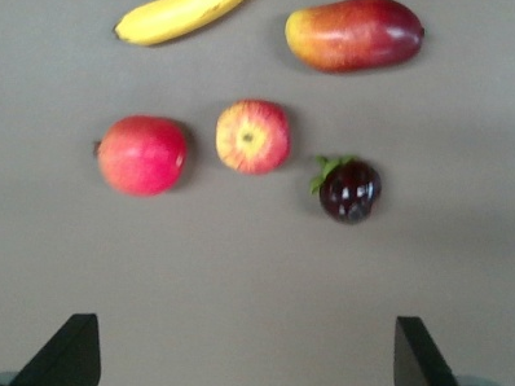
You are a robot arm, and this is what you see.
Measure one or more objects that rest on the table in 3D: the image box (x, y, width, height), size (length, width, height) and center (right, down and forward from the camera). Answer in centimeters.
- red apple: [96, 115, 92, 81]; [7.5, 7.0, 6.9]; [-10.3, -3.8, 48.1] cm

